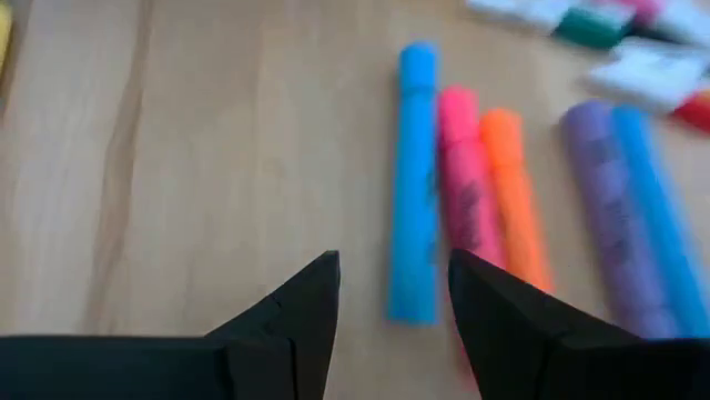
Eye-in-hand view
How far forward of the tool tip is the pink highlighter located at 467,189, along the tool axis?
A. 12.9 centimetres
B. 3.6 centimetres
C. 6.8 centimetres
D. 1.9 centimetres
B. 3.6 centimetres
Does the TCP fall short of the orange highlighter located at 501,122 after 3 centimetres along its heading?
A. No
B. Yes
B. Yes
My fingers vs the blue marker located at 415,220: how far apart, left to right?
right by 1.1 centimetres
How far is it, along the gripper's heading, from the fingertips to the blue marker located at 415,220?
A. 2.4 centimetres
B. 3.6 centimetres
A. 2.4 centimetres
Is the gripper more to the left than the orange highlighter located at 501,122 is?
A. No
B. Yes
B. Yes
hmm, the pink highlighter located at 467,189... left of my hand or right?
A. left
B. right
B. right
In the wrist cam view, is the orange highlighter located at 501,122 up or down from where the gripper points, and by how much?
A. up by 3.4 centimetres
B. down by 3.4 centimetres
A. up by 3.4 centimetres
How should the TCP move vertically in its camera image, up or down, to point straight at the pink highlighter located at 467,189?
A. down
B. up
B. up
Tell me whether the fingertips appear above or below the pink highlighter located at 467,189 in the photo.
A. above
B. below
B. below
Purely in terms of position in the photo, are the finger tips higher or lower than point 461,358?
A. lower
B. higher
B. higher
